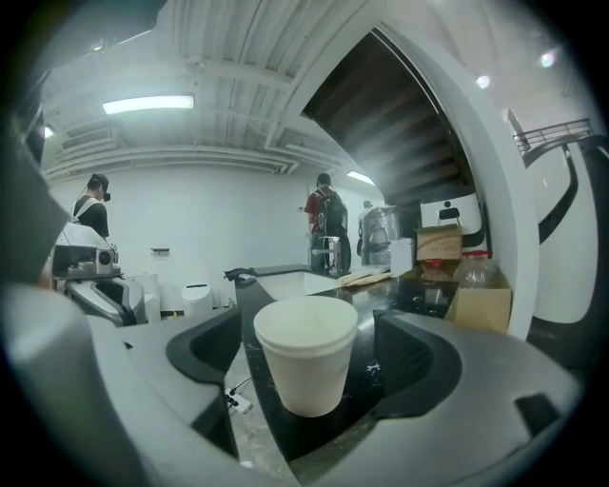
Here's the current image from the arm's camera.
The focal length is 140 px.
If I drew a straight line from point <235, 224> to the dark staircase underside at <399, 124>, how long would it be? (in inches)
roughly 117.2 inches
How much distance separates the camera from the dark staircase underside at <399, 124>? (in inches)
roughly 51.5 inches
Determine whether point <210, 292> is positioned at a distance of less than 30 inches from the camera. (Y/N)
N
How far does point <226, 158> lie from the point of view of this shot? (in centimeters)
roughly 232.5 centimeters
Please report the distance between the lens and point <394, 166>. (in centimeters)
roughly 186.2 centimeters
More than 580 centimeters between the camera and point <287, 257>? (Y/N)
N
